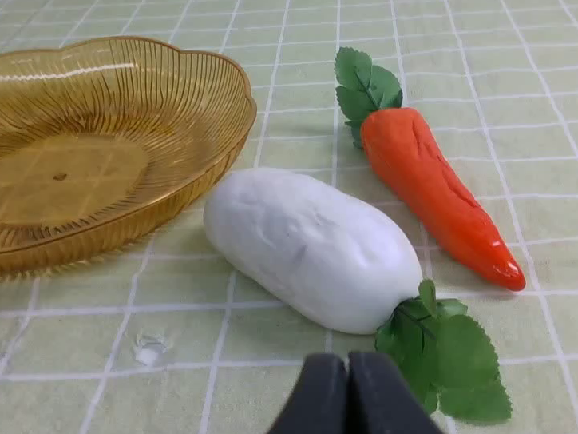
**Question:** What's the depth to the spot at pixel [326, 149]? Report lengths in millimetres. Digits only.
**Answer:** 453

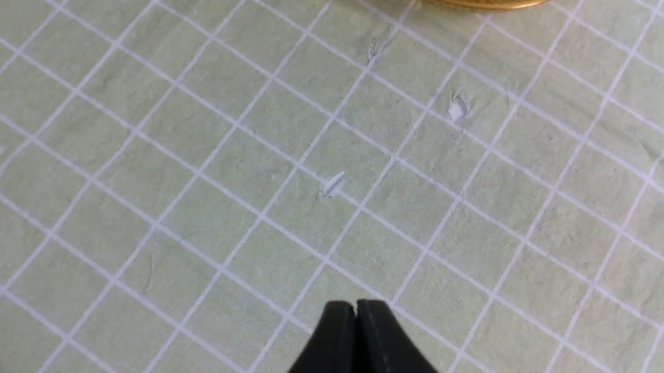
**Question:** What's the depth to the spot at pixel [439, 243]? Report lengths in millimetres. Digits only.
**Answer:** 327

